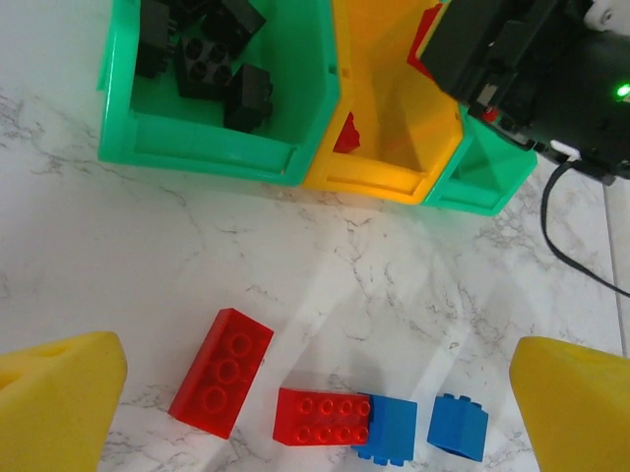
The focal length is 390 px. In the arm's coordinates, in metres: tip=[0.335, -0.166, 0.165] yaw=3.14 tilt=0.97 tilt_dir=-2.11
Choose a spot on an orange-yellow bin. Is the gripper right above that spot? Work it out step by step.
Orange-yellow bin: pixel (408, 123)
Going straight down, the gripper lands at: (154, 346)
Offset right in the picture ≈ 0.179 m
Offset up in the picture ≈ 0.186 m
Picture right, in the arm's axes = (cos(yaw), sin(yaw)) = (cos(3.14), sin(3.14)) = (-1.000, 0.002)
Picture up, in the arm's axes = (-sin(yaw), cos(yaw)) = (-0.002, -1.000)
Move = offset right × picture right + offset up × picture up = 0.179 × (-1.000, 0.002) + 0.186 × (-0.002, -1.000) = (-0.179, -0.186) m
Goal = tip + move = (0.335, -0.166) + (-0.179, -0.186) = (0.156, -0.352) m
Length of the move = √((-0.179)² + (-0.186)²) = 0.258 m
Lined up (within 0.02 m)? 0.258 ≥ 0.02, so no
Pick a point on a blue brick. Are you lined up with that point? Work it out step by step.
Blue brick: pixel (458, 428)
Going straight down, the gripper lands at: (154, 346)
Offset right in the picture ≈ 0.233 m
Offset up in the picture ≈ -0.063 m
Picture right, in the arm's axes = (cos(yaw), sin(yaw)) = (cos(3.14), sin(3.14)) = (-1.000, 0.002)
Picture up, in the arm's axes = (-sin(yaw), cos(yaw)) = (-0.002, -1.000)
Move = offset right × picture right + offset up × picture up = 0.233 × (-1.000, 0.002) + (-0.063) × (-0.002, -1.000) = (-0.233, 0.063) m
Goal = tip + move = (0.335, -0.166) + (-0.233, 0.063) = (0.102, -0.103) m
Length of the move = √((-0.233)² + 0.063²) = 0.241 m
Lined up (within 0.02 m)? 0.241 ≥ 0.02, so no
